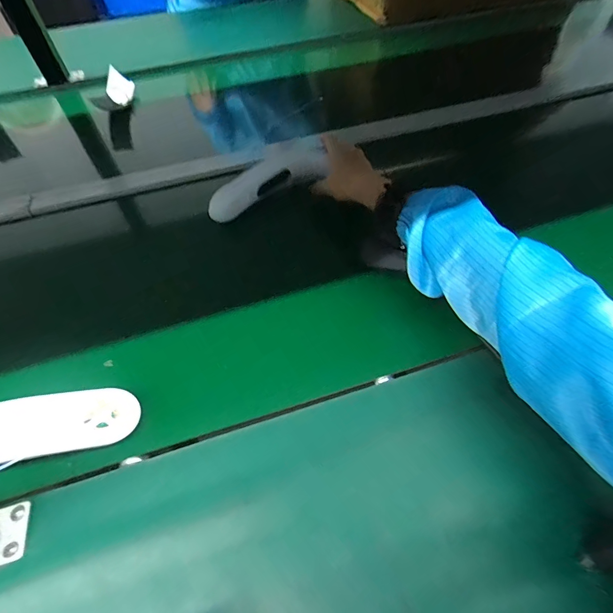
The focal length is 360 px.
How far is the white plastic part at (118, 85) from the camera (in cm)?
70.7
